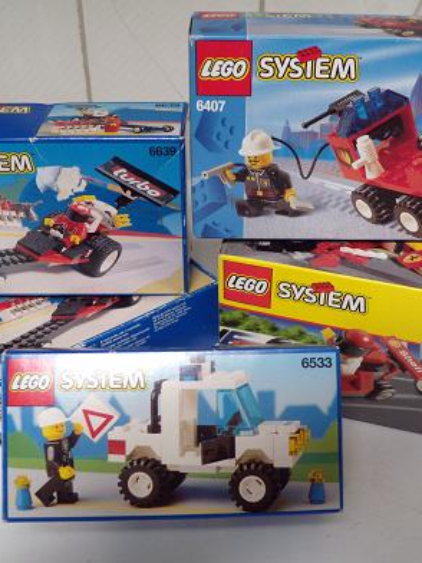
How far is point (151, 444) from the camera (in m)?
0.263
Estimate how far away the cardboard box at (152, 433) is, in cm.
28.6
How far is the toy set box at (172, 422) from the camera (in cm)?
28.6
